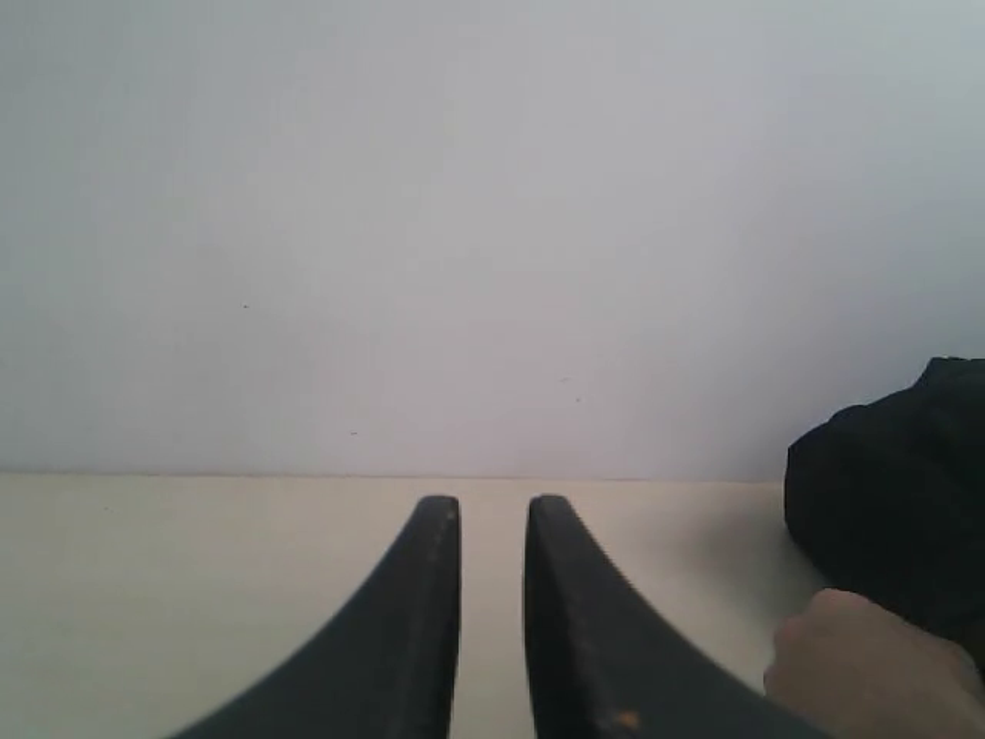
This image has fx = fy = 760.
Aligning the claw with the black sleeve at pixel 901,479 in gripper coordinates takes 24.8 cm right and 16.4 cm down.
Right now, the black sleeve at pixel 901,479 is 41.7 cm from the gripper tips.
